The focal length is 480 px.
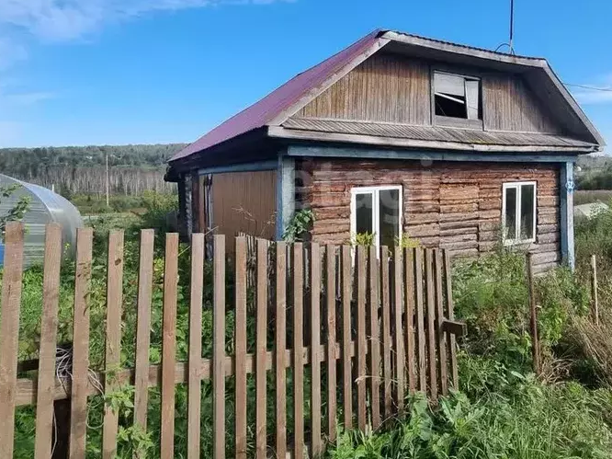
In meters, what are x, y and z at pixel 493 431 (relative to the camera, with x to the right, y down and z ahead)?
(1.22, 1.30, 3.13)

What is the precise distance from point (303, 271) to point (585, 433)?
2.24 metres

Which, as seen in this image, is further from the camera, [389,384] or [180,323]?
[180,323]

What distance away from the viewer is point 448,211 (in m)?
9.15

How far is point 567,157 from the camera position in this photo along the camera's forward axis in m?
10.3

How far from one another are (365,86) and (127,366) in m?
6.16

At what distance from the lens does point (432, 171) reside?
29.2 ft

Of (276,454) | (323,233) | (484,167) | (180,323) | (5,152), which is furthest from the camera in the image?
(5,152)

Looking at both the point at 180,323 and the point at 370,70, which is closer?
the point at 180,323

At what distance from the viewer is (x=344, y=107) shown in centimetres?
828

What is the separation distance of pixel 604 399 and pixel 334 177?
515 cm

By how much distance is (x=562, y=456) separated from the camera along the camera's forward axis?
9.56ft

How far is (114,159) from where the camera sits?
181 ft

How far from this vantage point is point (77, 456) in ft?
7.81

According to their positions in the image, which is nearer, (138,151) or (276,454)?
(276,454)

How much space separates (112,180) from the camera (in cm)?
4403

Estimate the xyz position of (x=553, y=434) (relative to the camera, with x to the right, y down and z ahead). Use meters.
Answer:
(1.68, 1.38, 3.21)

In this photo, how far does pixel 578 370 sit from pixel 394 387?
227 cm

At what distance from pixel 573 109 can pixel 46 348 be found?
1086cm

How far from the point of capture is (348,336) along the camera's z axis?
3.20 meters

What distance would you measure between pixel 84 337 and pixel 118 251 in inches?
15.9

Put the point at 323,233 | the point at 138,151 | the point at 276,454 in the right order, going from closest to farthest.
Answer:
the point at 276,454
the point at 323,233
the point at 138,151

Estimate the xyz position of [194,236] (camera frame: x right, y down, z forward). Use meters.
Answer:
(-0.57, 0.03, 2.61)
